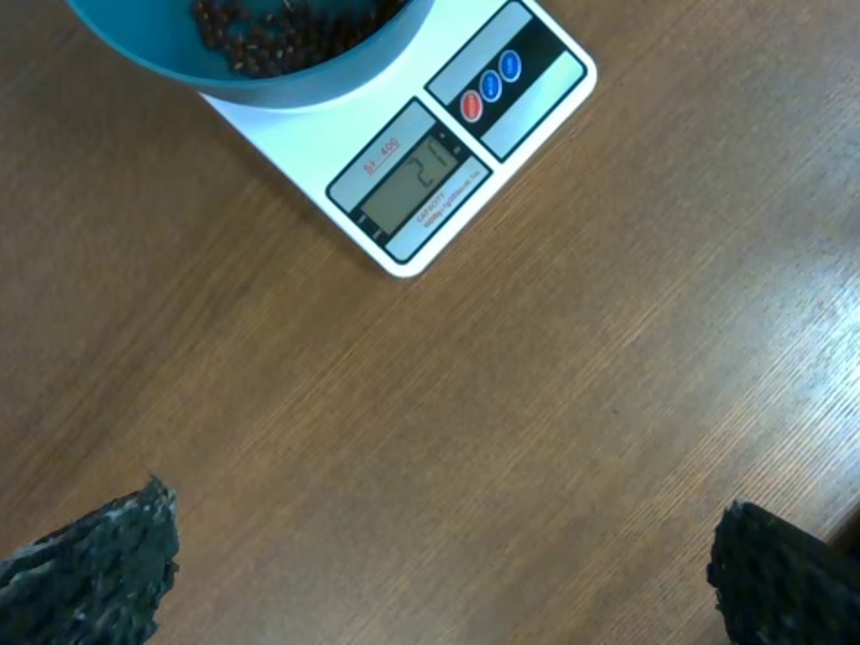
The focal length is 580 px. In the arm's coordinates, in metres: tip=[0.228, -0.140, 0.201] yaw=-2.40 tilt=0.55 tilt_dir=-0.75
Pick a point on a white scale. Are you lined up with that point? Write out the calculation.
White scale: at (404, 153)
Going straight down, the gripper lands at: (470, 423)
Gap right in the picture ≈ -0.035 m
Gap up in the picture ≈ 0.136 m
Picture right, in the arm's axes = (cos(yaw), sin(yaw)) = (cos(-2.40), sin(-2.40)) = (-0.737, -0.675)
Picture up, in the arm's axes = (-sin(yaw), cos(yaw)) = (0.675, -0.737)
Move = gap right × picture right + gap up × picture up = -0.035 × (-0.737, -0.675) + 0.136 × (0.675, -0.737) = (0.118, -0.077) m
New position = tip + move = (0.228, -0.140) + (0.118, -0.077) = (0.346, -0.217) m
Length of the move = √(0.118² + (-0.077)²) = 0.141 m
Lined up (within 0.02 m)? 0.141 ≥ 0.02, so no
